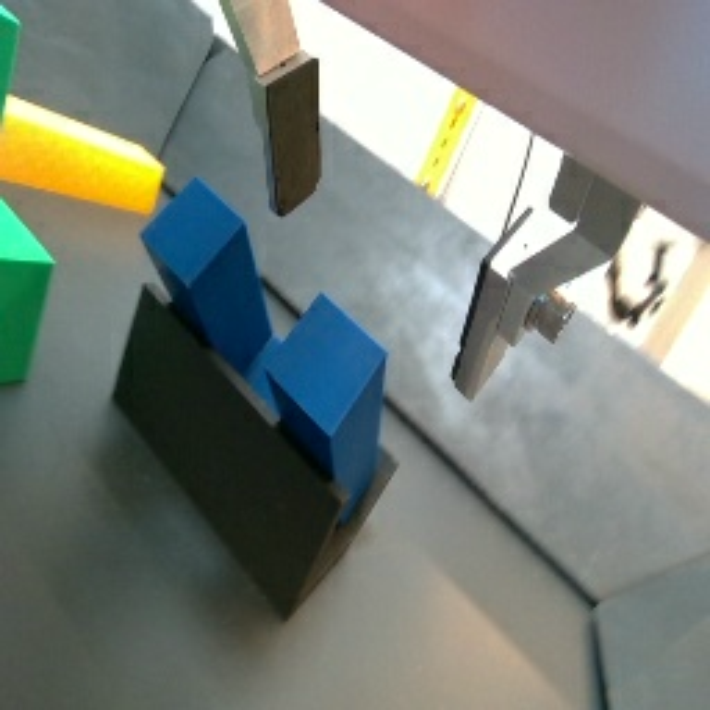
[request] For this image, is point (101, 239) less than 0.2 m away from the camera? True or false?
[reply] False
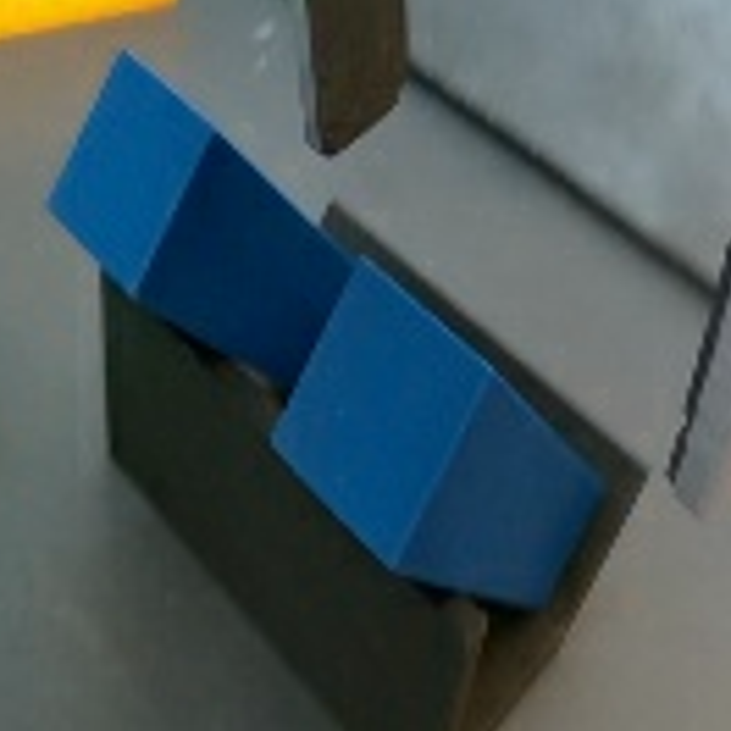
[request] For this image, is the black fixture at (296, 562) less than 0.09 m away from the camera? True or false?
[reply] False
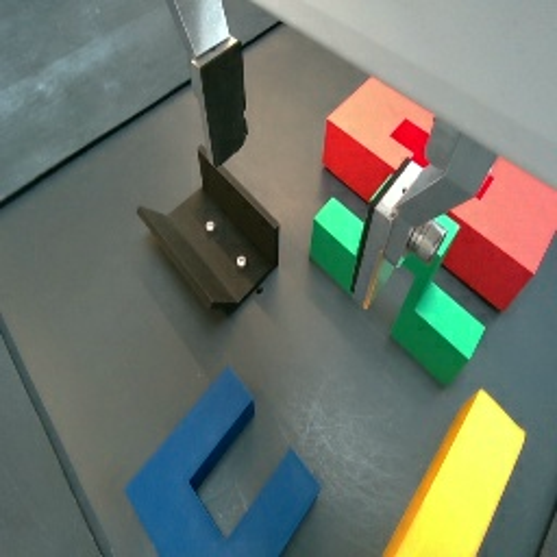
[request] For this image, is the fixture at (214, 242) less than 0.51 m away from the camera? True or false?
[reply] True
